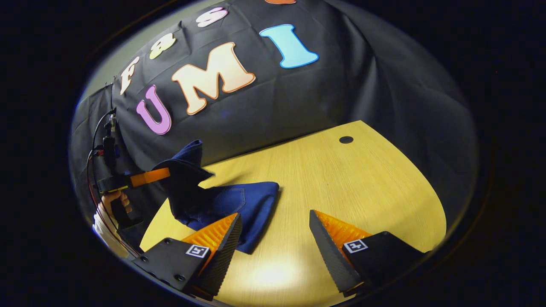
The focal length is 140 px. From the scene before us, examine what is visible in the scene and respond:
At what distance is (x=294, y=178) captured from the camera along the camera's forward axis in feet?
1.374

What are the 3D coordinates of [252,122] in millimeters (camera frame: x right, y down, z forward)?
(-94, -174, 578)

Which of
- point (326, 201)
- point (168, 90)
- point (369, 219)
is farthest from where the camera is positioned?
point (168, 90)

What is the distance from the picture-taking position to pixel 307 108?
0.544 metres

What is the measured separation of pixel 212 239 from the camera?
3.35 inches

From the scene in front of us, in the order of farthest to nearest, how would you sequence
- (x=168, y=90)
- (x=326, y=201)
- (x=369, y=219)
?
(x=168, y=90), (x=326, y=201), (x=369, y=219)

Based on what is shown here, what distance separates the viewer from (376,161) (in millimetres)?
335

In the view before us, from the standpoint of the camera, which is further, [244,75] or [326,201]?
[244,75]

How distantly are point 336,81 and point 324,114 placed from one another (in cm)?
18.5

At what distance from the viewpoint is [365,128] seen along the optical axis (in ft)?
1.587

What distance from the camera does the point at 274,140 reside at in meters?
0.637

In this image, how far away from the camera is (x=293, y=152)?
548 mm

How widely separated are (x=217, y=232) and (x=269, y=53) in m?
0.632

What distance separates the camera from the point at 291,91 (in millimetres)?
500

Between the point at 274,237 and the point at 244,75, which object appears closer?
the point at 274,237

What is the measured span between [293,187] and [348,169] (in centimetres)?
17.4

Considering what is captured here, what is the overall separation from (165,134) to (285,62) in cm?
73.6

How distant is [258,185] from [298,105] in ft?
1.321

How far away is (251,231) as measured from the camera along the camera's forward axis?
0.287 metres

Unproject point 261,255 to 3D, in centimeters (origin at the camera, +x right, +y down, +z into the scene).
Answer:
(-2.8, 25.5, 23.3)

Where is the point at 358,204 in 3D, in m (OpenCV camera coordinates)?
(0.198, 0.127, 0.255)

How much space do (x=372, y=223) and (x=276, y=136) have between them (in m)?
0.537

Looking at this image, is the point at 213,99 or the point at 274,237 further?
the point at 213,99
